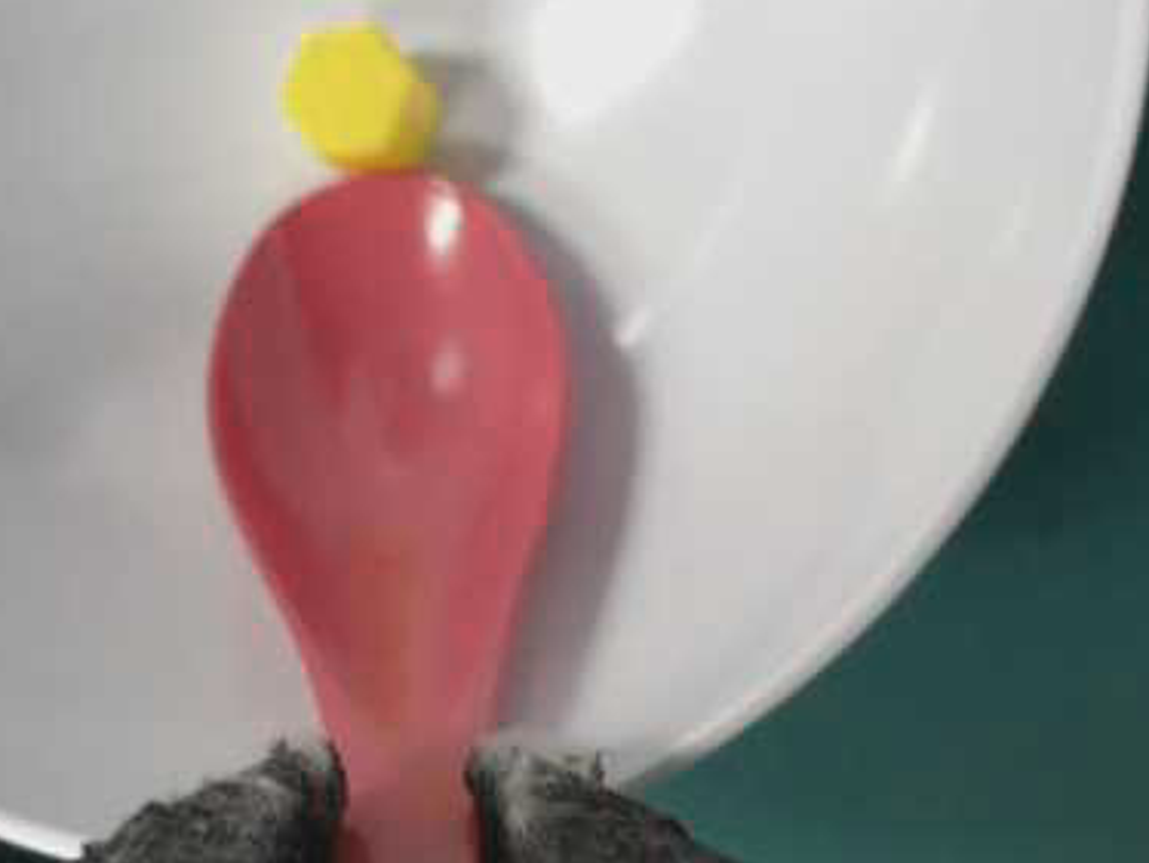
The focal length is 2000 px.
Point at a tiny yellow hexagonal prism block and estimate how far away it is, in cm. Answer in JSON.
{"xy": [360, 96], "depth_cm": 20.1}
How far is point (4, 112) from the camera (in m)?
0.21
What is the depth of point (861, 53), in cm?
17.7
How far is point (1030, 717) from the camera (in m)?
0.22
